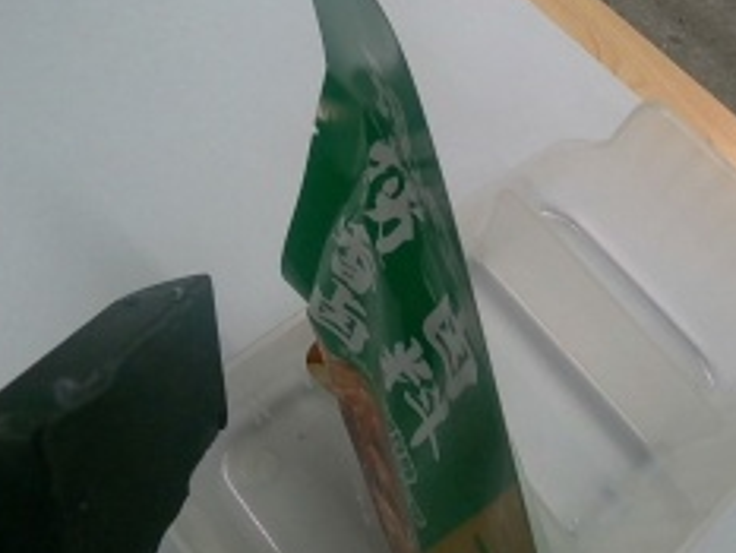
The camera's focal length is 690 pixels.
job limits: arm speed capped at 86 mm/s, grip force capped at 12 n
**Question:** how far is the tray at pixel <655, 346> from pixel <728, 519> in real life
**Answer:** 0.084 metres

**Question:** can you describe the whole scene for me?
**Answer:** a green packet with silvery characters stands at an angle in a translucent plastic container on a white surface. a dark gripper finger pokes in from the left. the light wooden edge of the surface and some grey floor show in the top right corner.

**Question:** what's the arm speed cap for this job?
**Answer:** the arm speed is capped at 86 mm/s.

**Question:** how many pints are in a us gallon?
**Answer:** there are 8 pints in a us gallon.

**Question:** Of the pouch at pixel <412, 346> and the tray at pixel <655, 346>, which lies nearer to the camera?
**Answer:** the pouch

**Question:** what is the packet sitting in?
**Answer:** a clear plastic container

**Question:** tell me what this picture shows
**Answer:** a shiny packet with printed writing is propped up in a see-through plastic container, with a dark gripper finger close by.

